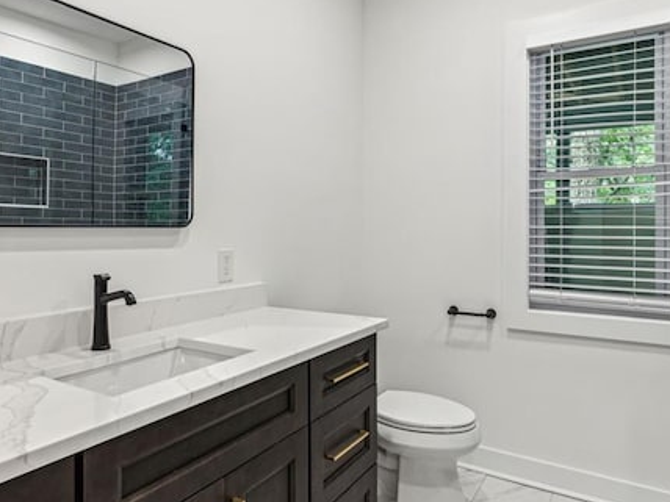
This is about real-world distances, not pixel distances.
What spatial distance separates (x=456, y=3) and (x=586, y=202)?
1179mm

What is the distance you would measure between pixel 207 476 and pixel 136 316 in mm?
661

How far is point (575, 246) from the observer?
247cm

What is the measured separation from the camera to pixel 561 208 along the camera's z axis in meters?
2.50

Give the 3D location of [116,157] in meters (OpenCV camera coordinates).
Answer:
(-0.66, -0.28, 1.57)

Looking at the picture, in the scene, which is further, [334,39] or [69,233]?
[334,39]

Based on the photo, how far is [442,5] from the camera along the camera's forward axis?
272 cm

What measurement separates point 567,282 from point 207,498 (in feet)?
6.41

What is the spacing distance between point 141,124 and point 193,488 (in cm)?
109

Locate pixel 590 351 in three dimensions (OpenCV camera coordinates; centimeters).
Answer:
(113, 44, 242)

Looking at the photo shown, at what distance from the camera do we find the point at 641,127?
7.65 feet

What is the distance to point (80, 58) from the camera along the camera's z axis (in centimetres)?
146

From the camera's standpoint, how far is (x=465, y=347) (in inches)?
106

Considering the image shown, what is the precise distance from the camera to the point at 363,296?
2.98 meters

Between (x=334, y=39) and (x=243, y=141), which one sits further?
(x=334, y=39)

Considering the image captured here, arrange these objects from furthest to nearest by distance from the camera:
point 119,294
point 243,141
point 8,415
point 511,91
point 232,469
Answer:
point 511,91 > point 243,141 > point 119,294 > point 232,469 > point 8,415

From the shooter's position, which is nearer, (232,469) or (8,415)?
(8,415)

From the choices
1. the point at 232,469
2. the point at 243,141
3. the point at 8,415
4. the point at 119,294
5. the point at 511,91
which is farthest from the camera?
the point at 511,91

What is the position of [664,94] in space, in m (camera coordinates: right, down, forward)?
(1.38, -0.66, 2.28)

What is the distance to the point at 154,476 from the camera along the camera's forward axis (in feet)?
3.38

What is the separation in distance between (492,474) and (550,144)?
5.28 ft

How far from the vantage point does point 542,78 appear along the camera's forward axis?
8.25 feet

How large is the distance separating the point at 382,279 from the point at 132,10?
71.9 inches
